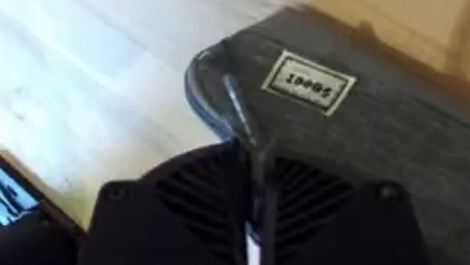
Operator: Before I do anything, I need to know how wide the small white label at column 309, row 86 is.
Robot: about 0.7 inches
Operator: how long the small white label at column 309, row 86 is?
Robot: about 1.3 inches
